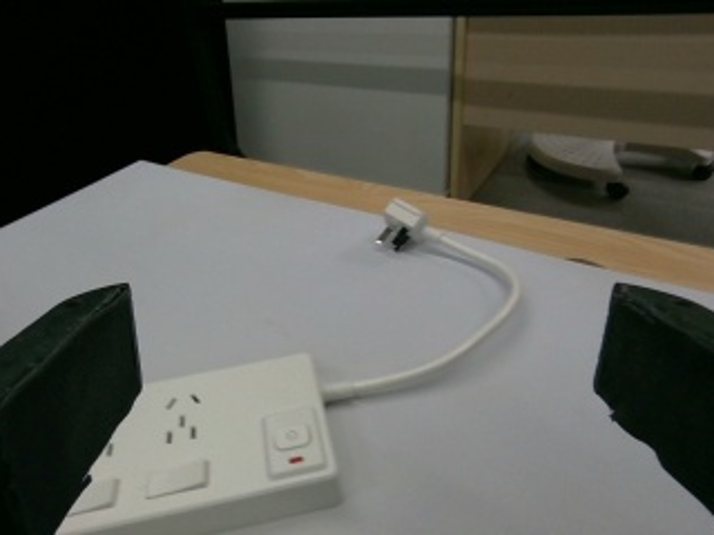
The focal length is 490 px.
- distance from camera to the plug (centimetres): 41
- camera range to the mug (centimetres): Can't see any mug.
